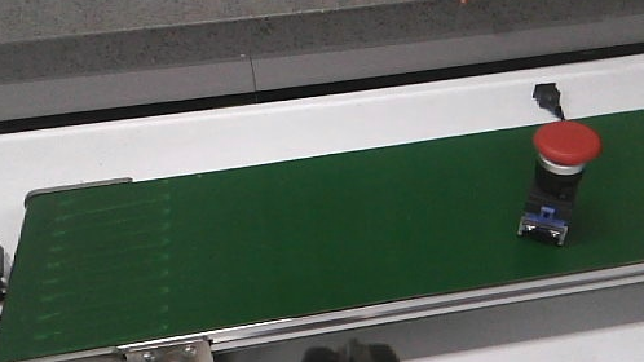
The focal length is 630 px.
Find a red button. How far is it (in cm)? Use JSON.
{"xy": [569, 142], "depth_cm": 38.1}
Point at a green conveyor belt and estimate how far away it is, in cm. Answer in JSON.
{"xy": [181, 255], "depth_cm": 42.8}
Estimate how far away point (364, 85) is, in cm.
66.7
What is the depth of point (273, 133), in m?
0.622
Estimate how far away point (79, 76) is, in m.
0.608
